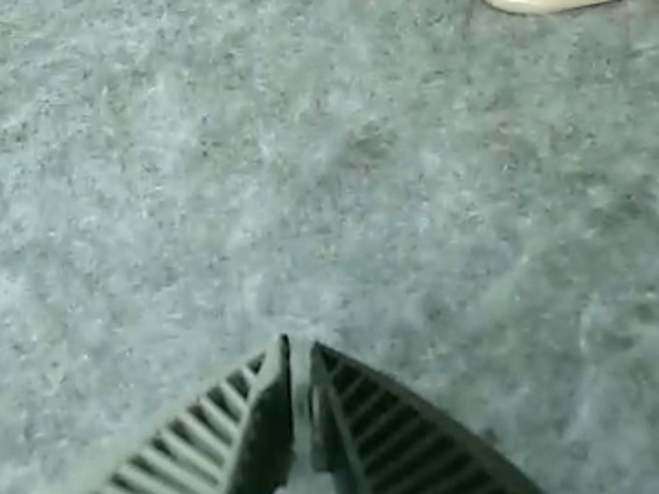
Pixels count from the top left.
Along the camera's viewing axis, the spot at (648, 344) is 14.9 cm out.
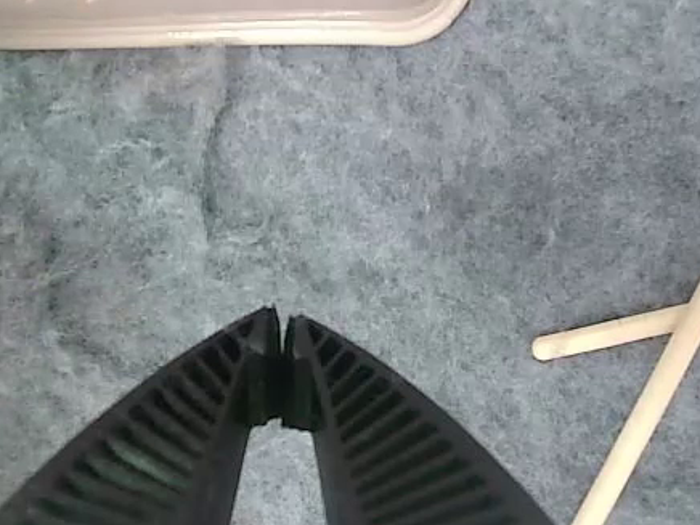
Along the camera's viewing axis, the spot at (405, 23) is 17.9 cm out.
